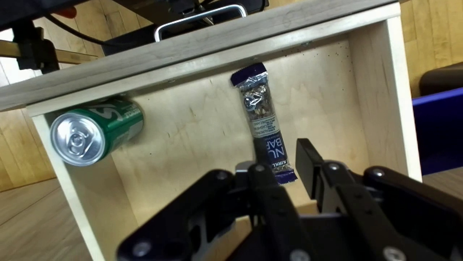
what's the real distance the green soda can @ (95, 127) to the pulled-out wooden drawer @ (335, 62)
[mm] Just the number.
285
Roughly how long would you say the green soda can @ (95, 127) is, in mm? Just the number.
106
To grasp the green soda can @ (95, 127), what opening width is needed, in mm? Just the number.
51
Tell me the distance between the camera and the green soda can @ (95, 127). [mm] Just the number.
254
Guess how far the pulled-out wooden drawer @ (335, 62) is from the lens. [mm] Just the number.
334
